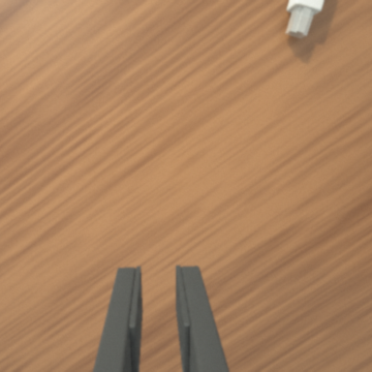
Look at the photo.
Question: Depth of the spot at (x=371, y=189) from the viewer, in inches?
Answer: 9 in

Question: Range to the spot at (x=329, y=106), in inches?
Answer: 9 in

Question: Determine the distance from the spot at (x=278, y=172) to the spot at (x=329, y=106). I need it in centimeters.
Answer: 6 cm

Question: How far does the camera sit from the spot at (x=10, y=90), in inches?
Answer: 7 in

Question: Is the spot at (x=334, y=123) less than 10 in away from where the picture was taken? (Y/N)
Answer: Y

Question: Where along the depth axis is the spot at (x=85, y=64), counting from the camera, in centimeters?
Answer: 18 cm

